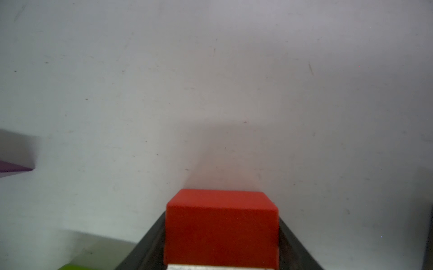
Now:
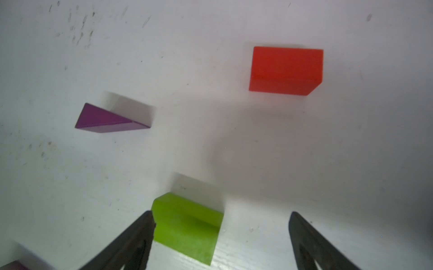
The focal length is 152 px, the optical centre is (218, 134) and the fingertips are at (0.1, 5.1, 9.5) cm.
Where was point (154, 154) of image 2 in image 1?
[42, 209]
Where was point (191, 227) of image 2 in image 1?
out of view
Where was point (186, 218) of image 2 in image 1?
out of view
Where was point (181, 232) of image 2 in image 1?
out of view
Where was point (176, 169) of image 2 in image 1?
[77, 226]
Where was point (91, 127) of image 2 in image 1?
out of view
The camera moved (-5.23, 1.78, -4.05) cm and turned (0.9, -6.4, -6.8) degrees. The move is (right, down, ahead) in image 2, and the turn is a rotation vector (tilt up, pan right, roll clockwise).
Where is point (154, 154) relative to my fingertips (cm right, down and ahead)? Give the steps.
In image 1: (42, 209)
Lens distortion: small
With the camera's turn undone = (42, 209) rotated by (-0.9, 6.4, 6.8) degrees = (70, 185)
Parallax in x = 70 - 154 = -84 px
Pixels from centre = 70 - 218 = -148 px
Depth = (focal length * move right - pixels from centre * move ahead) / parallax = (152 * (-5.23) - (-148) * (-4.05)) / (-84) = (-794.96 - 599.4) / (-84) = -1394.36 / (-84) = 16.6 cm
Right of the camera = (x - centre x) * depth / focal length = (154 - 218) * 16.6 / 152 = -7.0 cm
Down from the camera = (y - centre y) * depth / focal length = (154 - 134) * 16.6 / 152 = 2.2 cm
Offset = (right, down, depth) - fingertips = (-7.0, 2.2, 16.6) - (0.1, 5.1, 9.5) = (-7.1, -2.9, 7.1) cm
Between the fingers? no
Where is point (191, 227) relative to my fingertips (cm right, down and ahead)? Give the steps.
In image 1: out of view, so can't triangulate
Depth by eye ≈ 12.6 cm
Right of the camera ≈ -2.2 cm
Down from the camera ≈ 7.3 cm
Offset = (right, down, depth) - fingertips = (-2.2, 7.3, 12.6) - (0.1, 5.1, 9.5) = (-2.3, 2.2, 3.1) cm
Between the fingers? no
